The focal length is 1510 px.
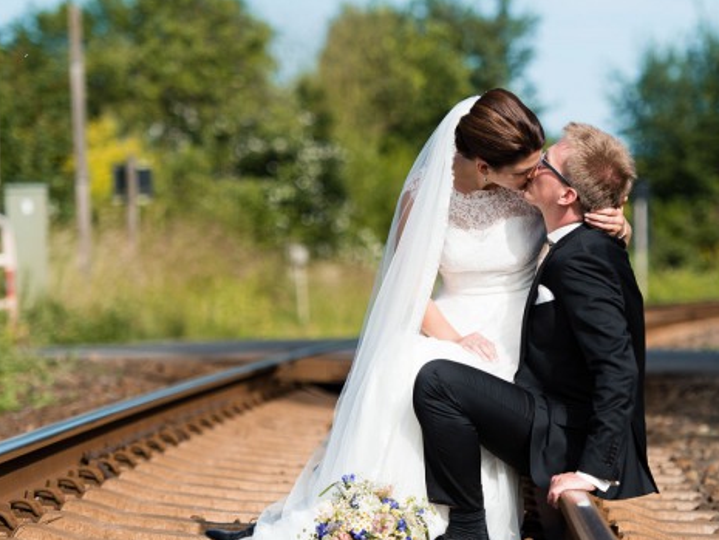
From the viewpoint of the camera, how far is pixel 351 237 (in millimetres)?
36402

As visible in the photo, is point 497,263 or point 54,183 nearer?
point 497,263

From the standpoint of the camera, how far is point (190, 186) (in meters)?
37.3

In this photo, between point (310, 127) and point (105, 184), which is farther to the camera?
point (105, 184)

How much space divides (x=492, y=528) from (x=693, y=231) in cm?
4559

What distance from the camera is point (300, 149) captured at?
124 ft

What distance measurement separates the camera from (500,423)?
4.47m

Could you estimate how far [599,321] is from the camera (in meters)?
4.29

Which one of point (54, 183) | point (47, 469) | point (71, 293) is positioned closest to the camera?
point (47, 469)

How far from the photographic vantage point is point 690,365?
38.6 feet

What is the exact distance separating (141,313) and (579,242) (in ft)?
52.5

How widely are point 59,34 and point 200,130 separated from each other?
24538 mm

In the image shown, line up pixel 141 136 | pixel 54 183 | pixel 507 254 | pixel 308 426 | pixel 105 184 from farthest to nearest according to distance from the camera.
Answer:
1. pixel 141 136
2. pixel 105 184
3. pixel 54 183
4. pixel 308 426
5. pixel 507 254

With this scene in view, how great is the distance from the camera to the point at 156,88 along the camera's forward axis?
6171cm

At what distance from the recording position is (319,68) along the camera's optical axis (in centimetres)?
5458

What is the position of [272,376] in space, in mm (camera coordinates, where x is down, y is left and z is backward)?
(757, 613, -10834)

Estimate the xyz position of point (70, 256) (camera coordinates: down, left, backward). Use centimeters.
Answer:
(-19, 387, -2062)

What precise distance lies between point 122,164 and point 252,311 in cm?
413

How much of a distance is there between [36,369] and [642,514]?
7095mm

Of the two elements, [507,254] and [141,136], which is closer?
[507,254]

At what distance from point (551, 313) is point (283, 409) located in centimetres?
537

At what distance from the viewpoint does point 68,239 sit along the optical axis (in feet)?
68.3

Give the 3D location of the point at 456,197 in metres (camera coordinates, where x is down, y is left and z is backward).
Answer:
(-0.24, -0.32, -4.96)
